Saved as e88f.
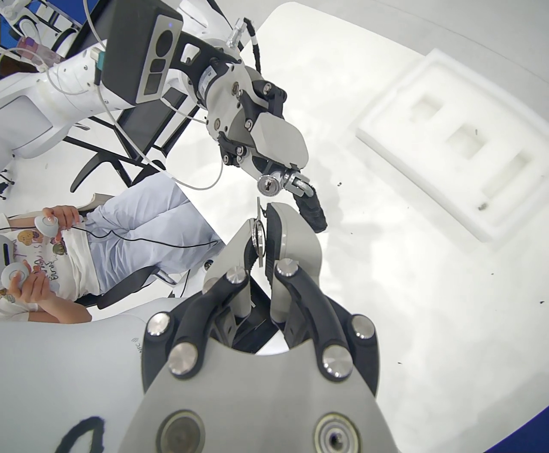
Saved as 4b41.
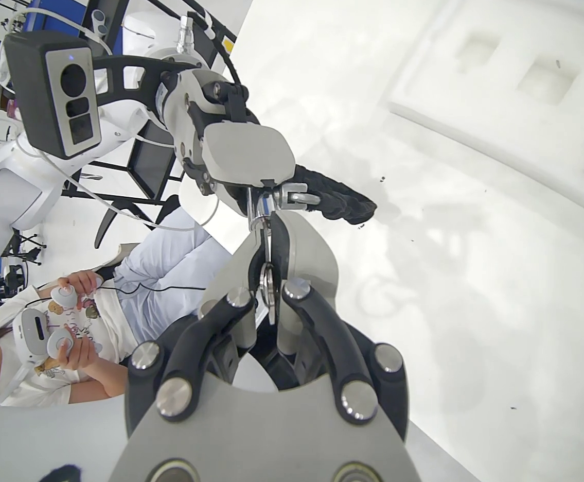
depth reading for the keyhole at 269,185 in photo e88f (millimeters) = 170
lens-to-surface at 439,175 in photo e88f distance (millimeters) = 342
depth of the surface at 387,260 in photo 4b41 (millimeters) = 403
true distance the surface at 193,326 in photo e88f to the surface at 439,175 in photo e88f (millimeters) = 444
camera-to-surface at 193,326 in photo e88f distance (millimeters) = 65
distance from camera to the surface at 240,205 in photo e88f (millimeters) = 530
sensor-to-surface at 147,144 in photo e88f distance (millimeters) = 1007
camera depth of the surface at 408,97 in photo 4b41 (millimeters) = 342
